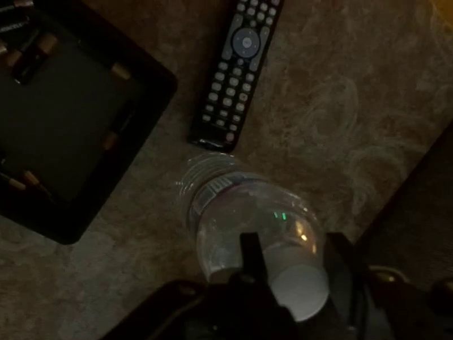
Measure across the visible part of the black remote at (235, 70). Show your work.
Physical size ≈ 4.3 cm
Edges: (214, 64), (258, 78)
Size in pixels = √((258 - 214)² + (78 - 64)²) = 46 px
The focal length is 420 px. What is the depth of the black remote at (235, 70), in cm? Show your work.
Depth = focal length × physical size / size in pixels = 420 × 4.3 / 46 = 39.3 cm
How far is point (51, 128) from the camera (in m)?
0.363
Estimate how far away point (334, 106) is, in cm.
44.2
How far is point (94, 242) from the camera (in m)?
0.404
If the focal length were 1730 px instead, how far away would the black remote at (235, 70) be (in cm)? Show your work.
Depth = focal length × physical size / size in pixels = 1730 × 4.3 / 46 = 161.7 cm
